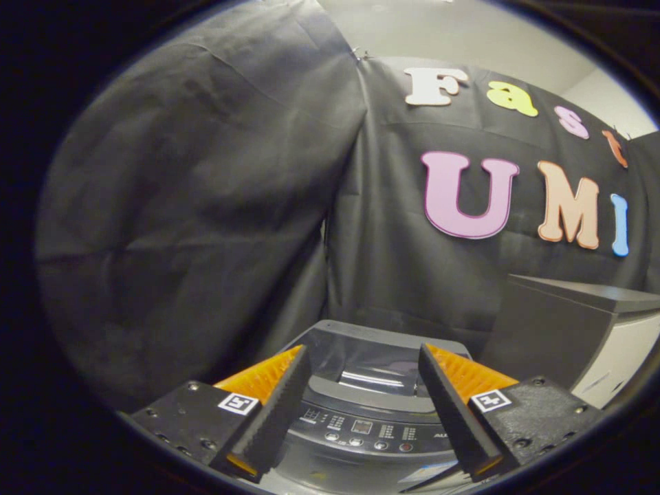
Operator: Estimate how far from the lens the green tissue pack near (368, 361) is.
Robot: This image doesn't seem to have a green tissue pack in it.
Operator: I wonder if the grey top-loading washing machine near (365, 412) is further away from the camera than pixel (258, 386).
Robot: Yes.
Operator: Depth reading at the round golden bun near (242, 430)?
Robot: I can't see the round golden bun here.
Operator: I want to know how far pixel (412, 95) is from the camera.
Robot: 60.1 cm.
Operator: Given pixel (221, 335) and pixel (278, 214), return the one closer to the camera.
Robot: Pixel (221, 335).
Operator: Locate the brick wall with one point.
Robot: This image doesn't seem to have a brick wall in it.
